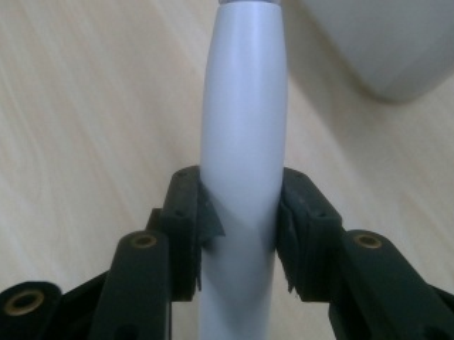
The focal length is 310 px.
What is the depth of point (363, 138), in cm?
19.5
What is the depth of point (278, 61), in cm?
8.2
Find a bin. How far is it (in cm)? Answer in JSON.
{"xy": [406, 43], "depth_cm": 14.2}
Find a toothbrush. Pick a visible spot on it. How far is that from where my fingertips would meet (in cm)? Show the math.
Where the fingertips would meet: pixel (232, 187), depth ≈ 11.2 cm
Toothbrush: pixel (244, 162), depth ≈ 8.4 cm
Forward = object depth - fingertip depth = 8.4 - 11.2 = -2.8 cm
Right of the fingertips ≈ 0.1 cm
Down from the fingertips ≈ -0.9 cm
Straight-line distance = sqrt(forward^2 + right^2 + down^2) = sqrt((-2.8)^2 + 0.1^2 + (-0.9)^2) = 2.9 cm
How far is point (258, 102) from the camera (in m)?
0.081
